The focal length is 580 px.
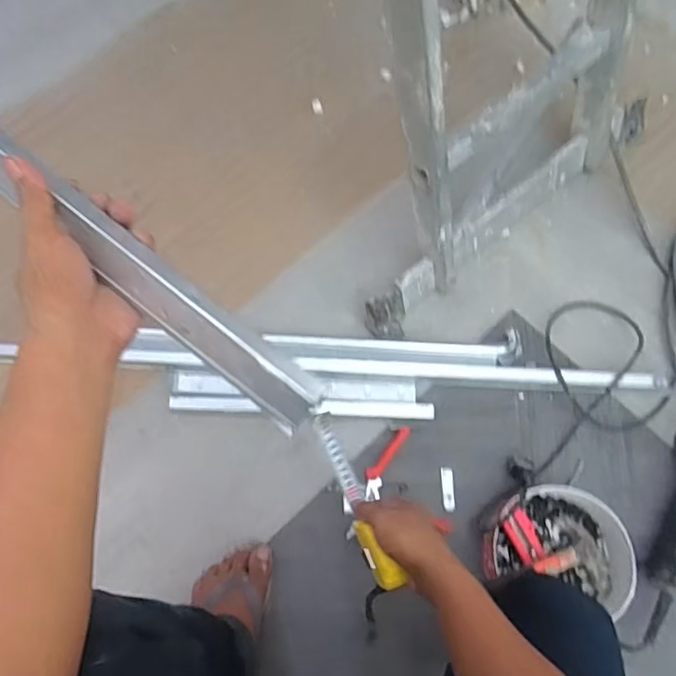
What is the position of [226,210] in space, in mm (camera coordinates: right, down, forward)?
(-197, -224, 1028)

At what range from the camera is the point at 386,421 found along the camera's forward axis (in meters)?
0.873

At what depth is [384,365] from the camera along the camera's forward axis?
2.855ft

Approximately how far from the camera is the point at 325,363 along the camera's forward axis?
857mm

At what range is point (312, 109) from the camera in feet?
3.467

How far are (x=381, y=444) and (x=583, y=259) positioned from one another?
44.3cm

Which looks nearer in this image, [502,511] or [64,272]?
[64,272]

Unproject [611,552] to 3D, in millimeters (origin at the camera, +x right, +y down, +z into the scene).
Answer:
(362, 285, 771)

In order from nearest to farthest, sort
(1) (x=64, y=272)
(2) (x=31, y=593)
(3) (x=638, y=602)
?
1. (2) (x=31, y=593)
2. (1) (x=64, y=272)
3. (3) (x=638, y=602)

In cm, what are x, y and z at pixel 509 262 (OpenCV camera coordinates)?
(27.7, -12.2, 96.1)

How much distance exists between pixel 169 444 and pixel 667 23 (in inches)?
41.62

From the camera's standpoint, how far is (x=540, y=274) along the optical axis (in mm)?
958

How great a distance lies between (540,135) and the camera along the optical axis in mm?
877

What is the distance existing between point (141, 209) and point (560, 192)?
702 mm

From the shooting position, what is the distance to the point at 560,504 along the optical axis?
2.640ft

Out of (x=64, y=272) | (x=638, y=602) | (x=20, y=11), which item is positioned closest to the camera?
(x=64, y=272)

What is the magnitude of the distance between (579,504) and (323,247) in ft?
1.832

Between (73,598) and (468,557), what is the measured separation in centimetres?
58.1

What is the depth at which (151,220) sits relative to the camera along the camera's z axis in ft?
3.349

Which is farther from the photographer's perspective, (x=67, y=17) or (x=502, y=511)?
(x=67, y=17)

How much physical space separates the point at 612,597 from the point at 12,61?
60.91 inches

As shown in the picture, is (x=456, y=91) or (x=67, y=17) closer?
(x=456, y=91)

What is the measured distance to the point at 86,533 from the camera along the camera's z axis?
35.5 cm
